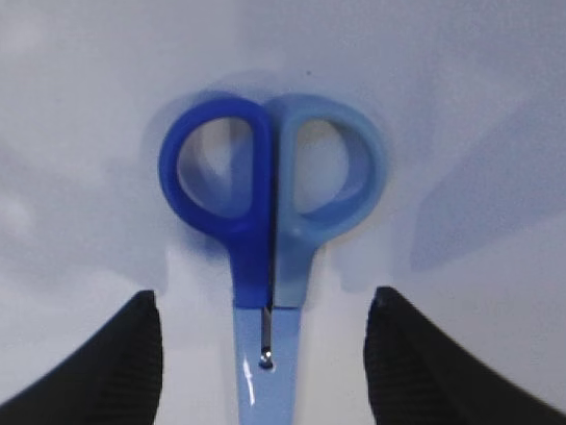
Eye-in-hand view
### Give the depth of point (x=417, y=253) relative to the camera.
13.4cm

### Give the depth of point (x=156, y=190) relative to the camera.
12.6cm

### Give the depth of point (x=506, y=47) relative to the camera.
11.1cm

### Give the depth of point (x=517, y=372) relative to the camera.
15.1cm

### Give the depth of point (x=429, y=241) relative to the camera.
13.2cm

